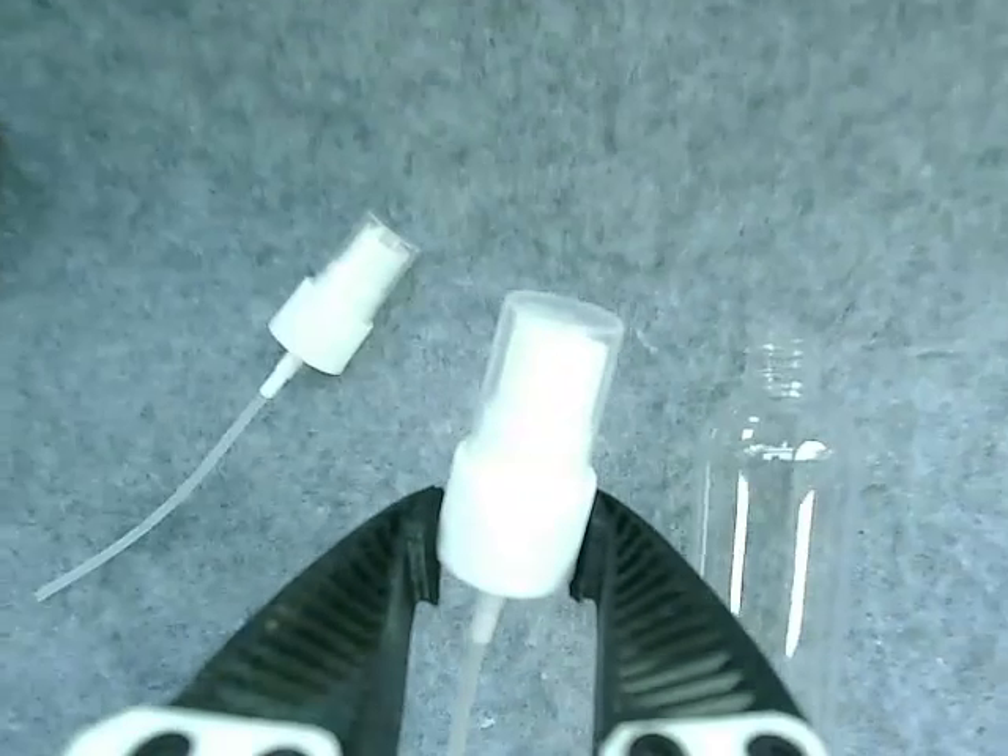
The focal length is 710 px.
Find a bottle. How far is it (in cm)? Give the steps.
Pixel: (772, 523)
Edge pixels: (694, 531), (848, 542)
Size in the image = √((848 - 694)² + (542 - 531)²) = 154 px
Real size ≈ 4.5 cm
Distance = focal length × real size / size in the image = 710 × 4.5 / 154 = 20.7 cm
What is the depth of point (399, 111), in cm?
18.7
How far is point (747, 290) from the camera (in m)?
0.194
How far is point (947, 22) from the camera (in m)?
0.176
